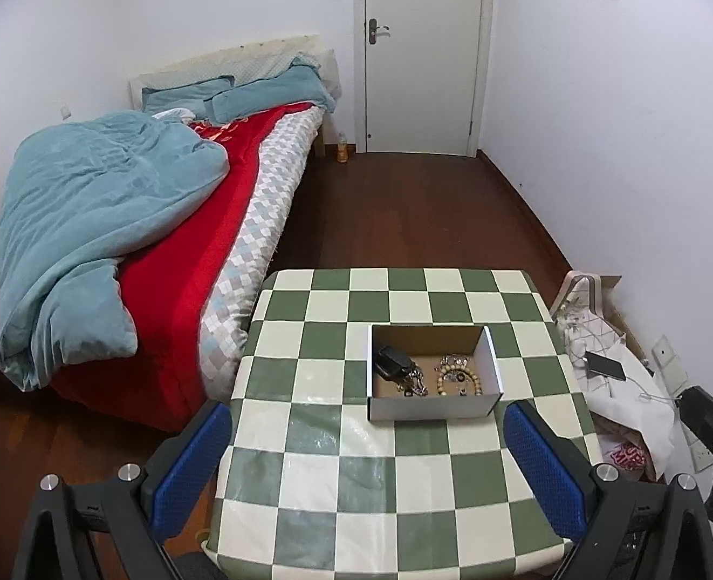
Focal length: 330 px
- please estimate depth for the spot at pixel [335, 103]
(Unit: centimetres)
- 193cm.
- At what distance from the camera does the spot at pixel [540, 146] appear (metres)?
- 1.43m.
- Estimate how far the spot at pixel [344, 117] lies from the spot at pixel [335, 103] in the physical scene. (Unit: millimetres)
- 276mm.
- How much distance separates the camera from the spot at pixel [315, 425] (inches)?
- 17in.
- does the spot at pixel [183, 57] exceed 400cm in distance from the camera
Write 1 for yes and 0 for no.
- 0
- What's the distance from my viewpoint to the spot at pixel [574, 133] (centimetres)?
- 111cm.
